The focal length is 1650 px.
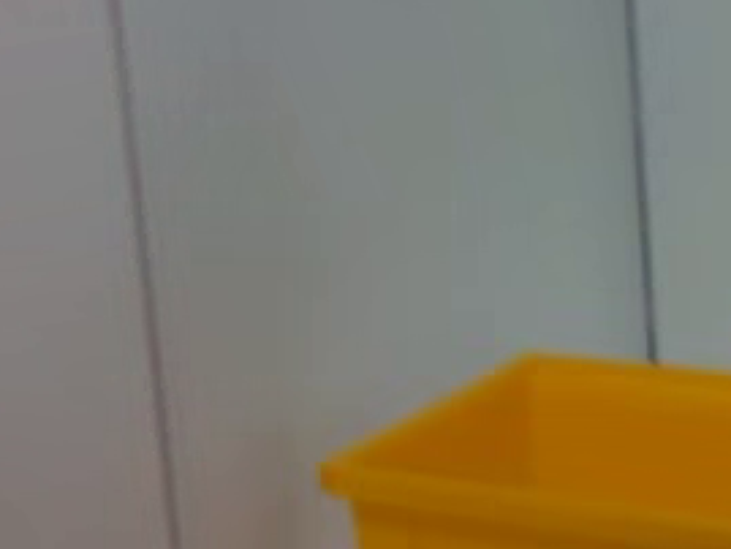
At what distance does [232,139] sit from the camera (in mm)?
630

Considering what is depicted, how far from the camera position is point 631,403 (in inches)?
23.99

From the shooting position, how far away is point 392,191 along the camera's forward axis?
720mm

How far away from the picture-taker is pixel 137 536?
0.603 m

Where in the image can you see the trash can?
(724,512)

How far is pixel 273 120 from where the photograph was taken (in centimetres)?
64.9

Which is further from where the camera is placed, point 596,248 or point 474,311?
point 596,248

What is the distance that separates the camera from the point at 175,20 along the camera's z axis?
1.973 ft

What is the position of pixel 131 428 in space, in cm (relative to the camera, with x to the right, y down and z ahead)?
(-8.3, 5.4, 59.8)

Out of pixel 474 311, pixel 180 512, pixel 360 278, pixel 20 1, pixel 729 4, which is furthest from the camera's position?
pixel 729 4

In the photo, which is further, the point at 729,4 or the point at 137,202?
the point at 729,4

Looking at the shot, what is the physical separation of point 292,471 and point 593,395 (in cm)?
13.1

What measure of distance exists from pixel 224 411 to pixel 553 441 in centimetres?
12.5

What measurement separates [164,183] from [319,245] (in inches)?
3.76

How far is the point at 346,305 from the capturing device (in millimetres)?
697

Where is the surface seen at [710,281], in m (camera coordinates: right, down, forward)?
(0.191, 0.004, 0.914)

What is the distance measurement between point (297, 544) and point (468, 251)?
0.170 metres

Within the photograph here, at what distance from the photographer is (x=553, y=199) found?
0.837 metres
